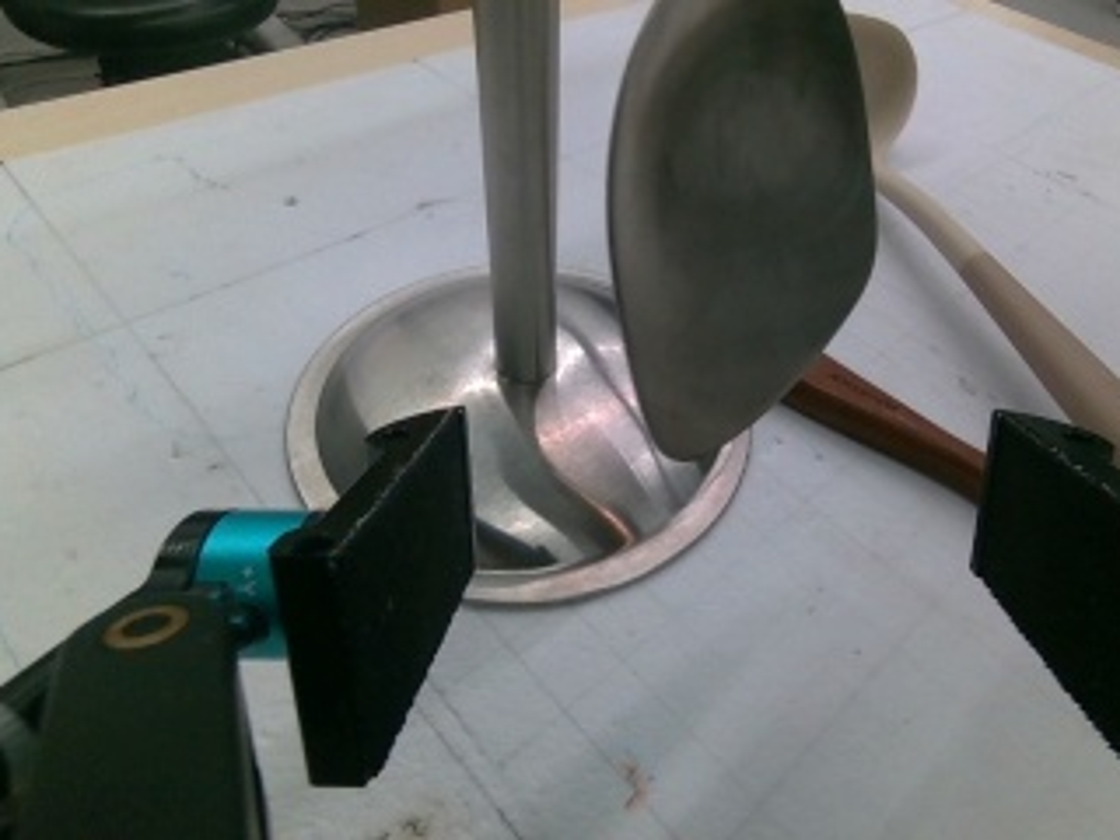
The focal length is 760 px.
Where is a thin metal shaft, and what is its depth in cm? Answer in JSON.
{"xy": [533, 180], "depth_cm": 18.8}
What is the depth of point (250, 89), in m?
0.39
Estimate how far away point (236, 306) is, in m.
0.27
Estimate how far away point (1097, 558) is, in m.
0.08
